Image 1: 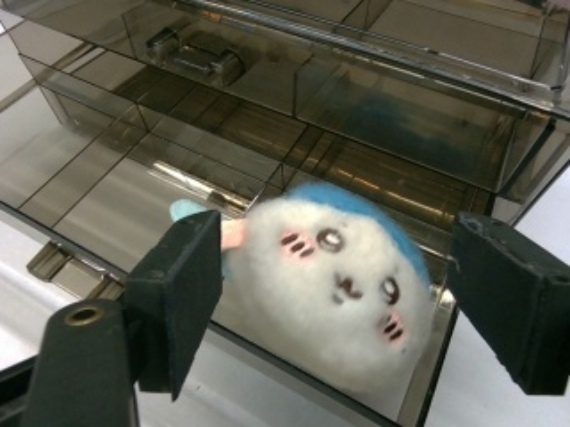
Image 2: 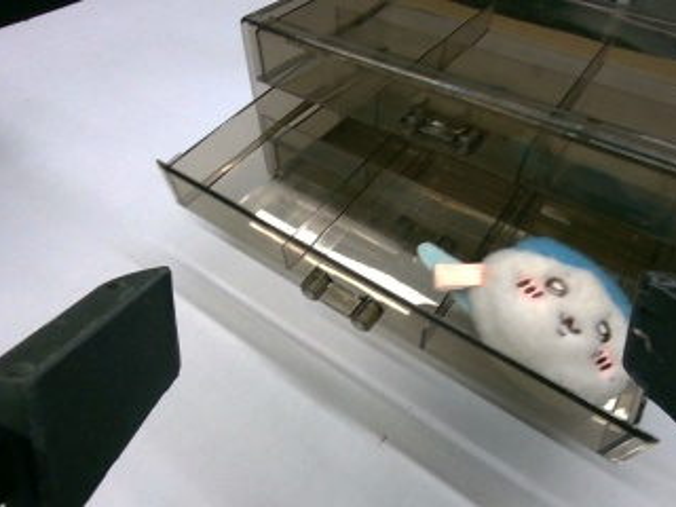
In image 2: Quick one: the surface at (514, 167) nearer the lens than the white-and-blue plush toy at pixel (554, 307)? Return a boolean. false
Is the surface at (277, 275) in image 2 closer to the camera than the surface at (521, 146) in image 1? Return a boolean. false
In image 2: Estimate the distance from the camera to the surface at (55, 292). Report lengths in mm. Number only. 252
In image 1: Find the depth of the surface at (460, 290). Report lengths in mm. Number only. 83
